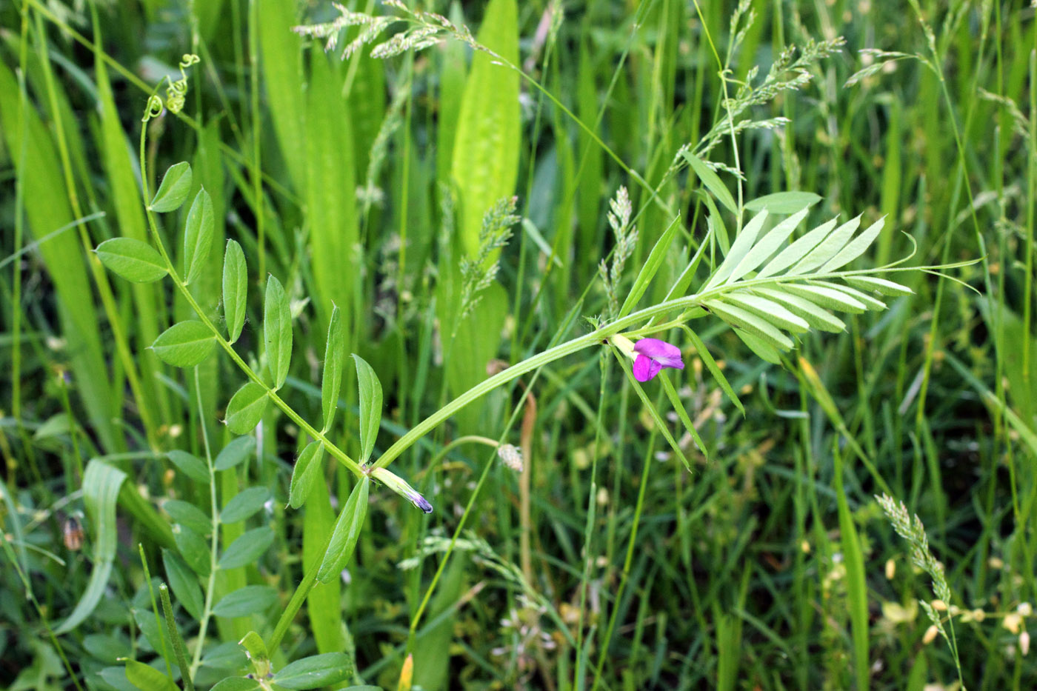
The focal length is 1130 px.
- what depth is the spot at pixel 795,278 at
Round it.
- about 20 cm
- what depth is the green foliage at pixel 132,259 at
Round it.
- about 21 cm
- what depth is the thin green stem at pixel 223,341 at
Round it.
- about 21 cm
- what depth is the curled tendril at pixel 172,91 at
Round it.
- about 22 cm
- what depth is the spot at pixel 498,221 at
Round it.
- about 26 cm
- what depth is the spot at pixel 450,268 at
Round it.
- about 31 cm
